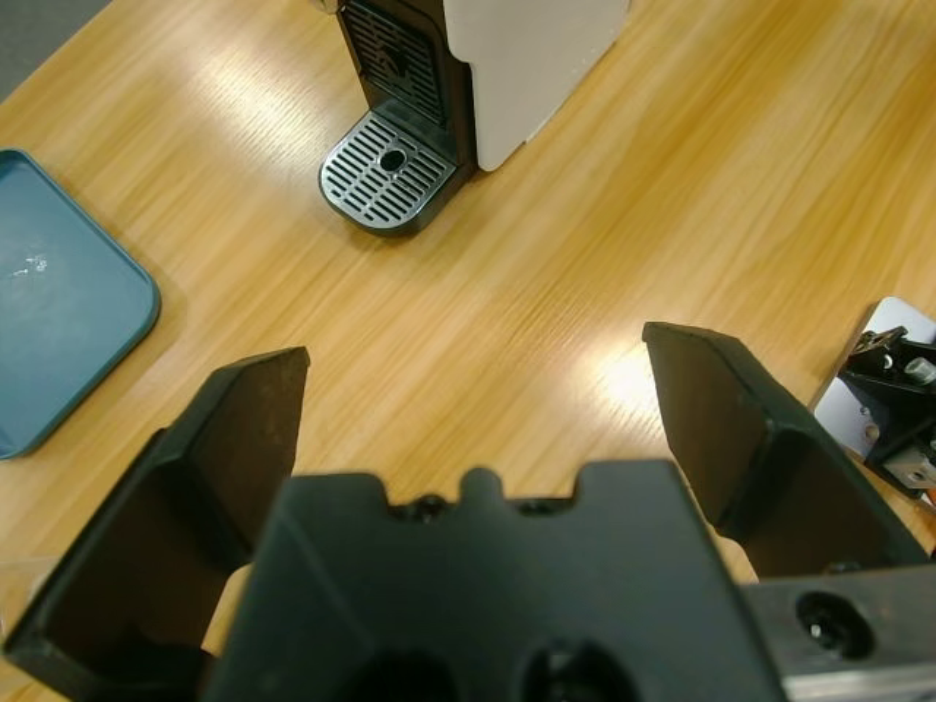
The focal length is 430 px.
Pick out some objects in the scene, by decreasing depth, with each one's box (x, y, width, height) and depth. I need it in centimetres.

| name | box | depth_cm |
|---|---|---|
| blue plastic tray | [0, 149, 159, 310] | 31.9 |
| black metal bracket device | [838, 326, 98, 173] | 26.3 |
| white black coffee machine | [313, 0, 316, 237] | 24.4 |
| black metal bracket device | [4, 325, 932, 377] | 8.4 |

